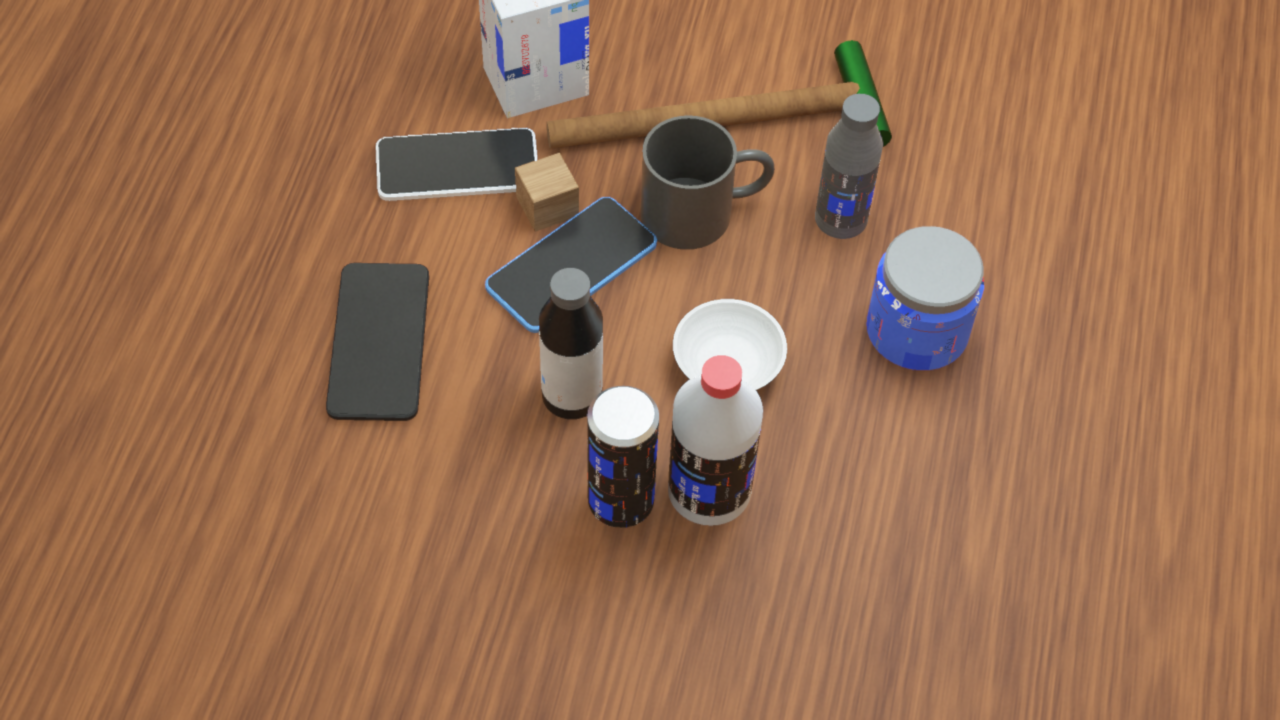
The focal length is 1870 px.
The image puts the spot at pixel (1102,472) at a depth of 5 ft.
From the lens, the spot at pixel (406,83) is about 6 ft away.
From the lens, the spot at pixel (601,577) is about 5 ft away.
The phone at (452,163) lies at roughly 5 ft from the camera.
